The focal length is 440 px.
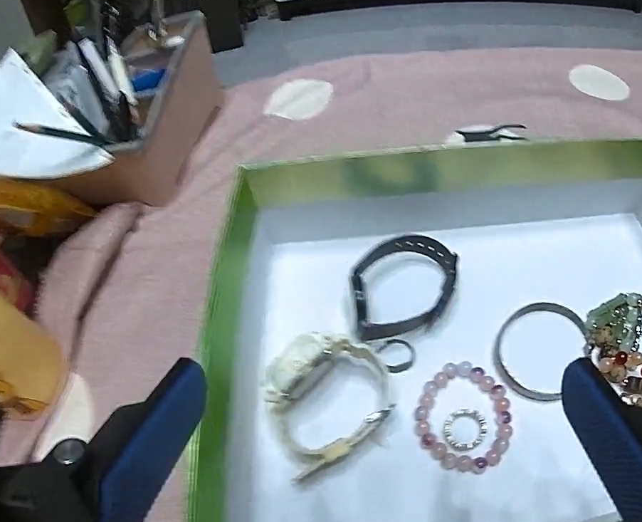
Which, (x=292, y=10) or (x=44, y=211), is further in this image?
(x=292, y=10)

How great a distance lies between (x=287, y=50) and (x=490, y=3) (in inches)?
34.45

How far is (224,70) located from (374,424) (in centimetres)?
147.2

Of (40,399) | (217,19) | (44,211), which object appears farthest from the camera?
(217,19)

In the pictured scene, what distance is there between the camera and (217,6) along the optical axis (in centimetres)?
137.5

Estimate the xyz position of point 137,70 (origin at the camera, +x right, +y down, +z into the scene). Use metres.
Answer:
(-0.182, -0.177, 0.365)

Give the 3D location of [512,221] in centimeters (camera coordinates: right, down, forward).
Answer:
(12.9, -2.6, 27.5)

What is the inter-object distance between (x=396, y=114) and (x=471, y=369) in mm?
248

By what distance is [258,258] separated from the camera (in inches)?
10.53

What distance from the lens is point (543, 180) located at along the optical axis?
0.244 metres

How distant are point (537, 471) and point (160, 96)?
0.363 m

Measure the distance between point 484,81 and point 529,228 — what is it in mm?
198

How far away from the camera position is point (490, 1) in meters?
1.497

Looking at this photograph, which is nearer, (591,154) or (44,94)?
(591,154)

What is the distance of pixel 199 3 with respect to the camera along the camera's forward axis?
4.479 feet

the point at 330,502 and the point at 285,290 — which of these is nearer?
the point at 330,502

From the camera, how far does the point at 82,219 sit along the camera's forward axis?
33.6 centimetres

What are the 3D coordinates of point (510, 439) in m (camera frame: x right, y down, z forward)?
(0.094, 0.094, 0.197)

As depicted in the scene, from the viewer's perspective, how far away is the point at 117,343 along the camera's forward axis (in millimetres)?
276

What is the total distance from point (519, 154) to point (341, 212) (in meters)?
0.115

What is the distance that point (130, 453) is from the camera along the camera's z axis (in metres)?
0.075

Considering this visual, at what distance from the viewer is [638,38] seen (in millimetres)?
1244

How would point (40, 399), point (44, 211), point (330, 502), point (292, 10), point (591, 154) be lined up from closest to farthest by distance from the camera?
point (330, 502) < point (591, 154) < point (40, 399) < point (44, 211) < point (292, 10)
